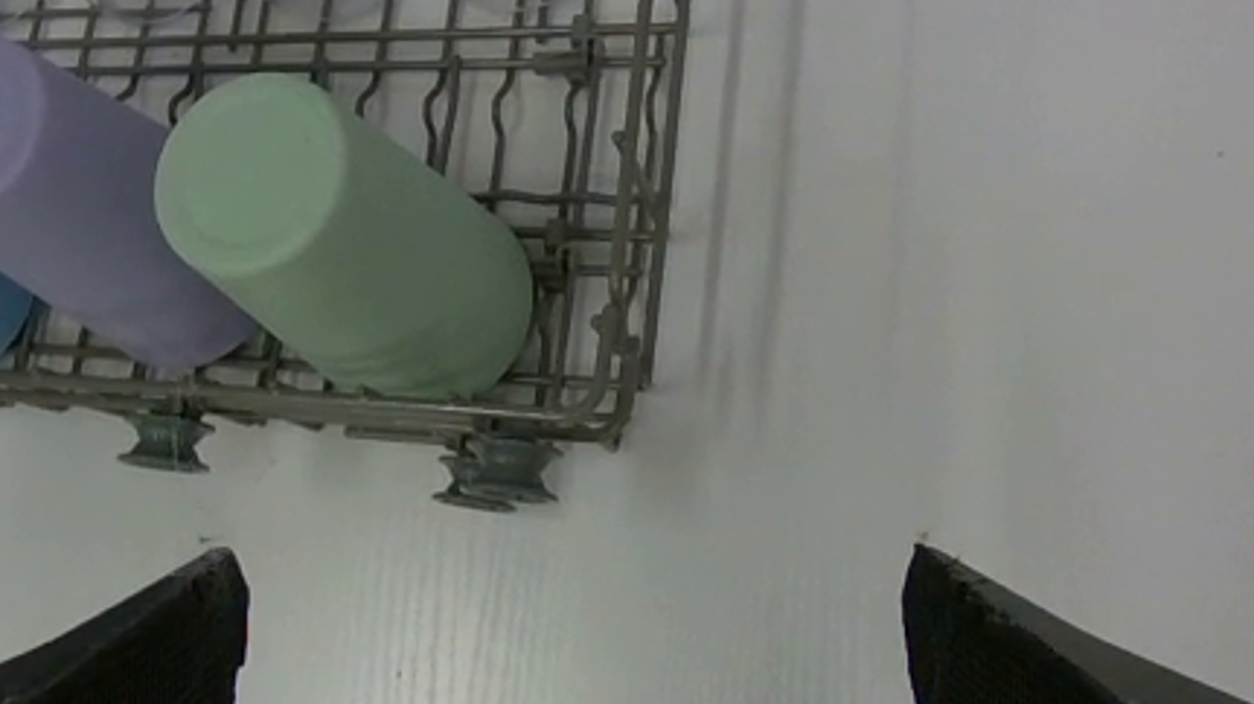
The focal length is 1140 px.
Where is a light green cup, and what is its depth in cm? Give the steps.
Position in the image: (391, 280)
Opposite edges: (274, 330), (413, 159)
Size in pixels = sqrt((413 - 274)^2 + (330 - 159)^2) = 220 px
True size: about 6.5 cm
Depth = focal length * true size / size in pixels = 1140 * 6.5 / 220 = 33.7 cm
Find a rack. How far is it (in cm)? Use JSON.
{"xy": [545, 112], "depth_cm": 44.7}
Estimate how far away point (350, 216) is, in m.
0.31
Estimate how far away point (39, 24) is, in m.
0.51
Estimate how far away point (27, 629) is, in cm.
45.9
